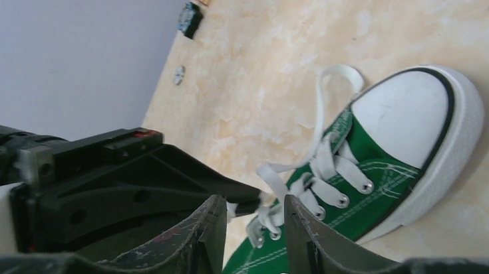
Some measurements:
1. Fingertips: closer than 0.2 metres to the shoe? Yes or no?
yes
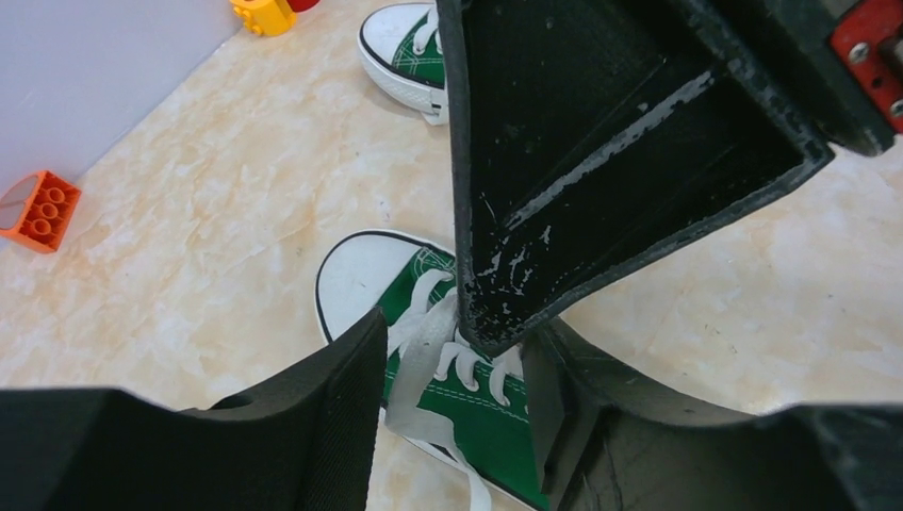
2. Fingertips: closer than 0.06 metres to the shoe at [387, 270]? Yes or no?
no
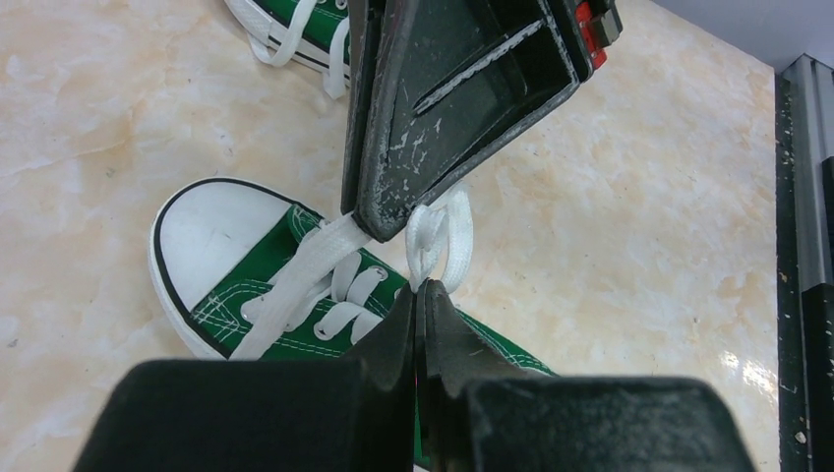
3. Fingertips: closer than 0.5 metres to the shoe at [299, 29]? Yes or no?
yes
